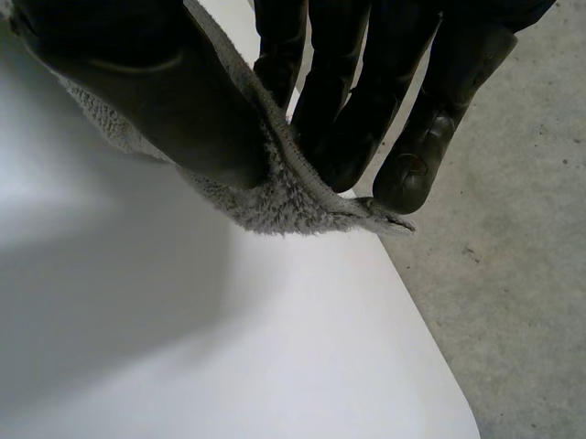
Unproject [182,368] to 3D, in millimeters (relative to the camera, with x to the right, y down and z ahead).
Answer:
(-49, 70, 165)

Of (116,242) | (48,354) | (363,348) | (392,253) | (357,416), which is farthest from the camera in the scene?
(392,253)

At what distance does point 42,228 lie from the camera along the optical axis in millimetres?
145

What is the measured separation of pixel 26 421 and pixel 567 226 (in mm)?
564

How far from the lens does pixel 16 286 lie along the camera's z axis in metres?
0.127

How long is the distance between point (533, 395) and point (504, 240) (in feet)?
0.720

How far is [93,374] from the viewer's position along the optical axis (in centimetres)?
13.4

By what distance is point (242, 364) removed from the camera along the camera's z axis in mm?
195

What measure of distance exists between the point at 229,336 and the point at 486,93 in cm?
47.8

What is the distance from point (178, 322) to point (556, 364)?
0.534 m

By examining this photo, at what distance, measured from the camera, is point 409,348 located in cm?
43.2

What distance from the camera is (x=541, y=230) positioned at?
47.3 centimetres

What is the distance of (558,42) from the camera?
447 millimetres

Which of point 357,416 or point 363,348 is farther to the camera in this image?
point 363,348

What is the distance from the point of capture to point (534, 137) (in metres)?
0.467

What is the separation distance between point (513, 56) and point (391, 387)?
0.442 meters

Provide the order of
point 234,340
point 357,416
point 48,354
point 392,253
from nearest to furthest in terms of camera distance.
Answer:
point 48,354 < point 234,340 < point 357,416 < point 392,253

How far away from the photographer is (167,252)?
19.1 cm

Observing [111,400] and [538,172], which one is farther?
[538,172]

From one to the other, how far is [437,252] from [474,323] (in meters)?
0.114

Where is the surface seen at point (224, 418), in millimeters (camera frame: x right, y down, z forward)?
(-31, 96, 170)

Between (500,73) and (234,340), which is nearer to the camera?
(234,340)

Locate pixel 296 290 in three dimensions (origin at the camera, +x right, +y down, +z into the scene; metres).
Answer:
(0.005, 0.057, 0.279)
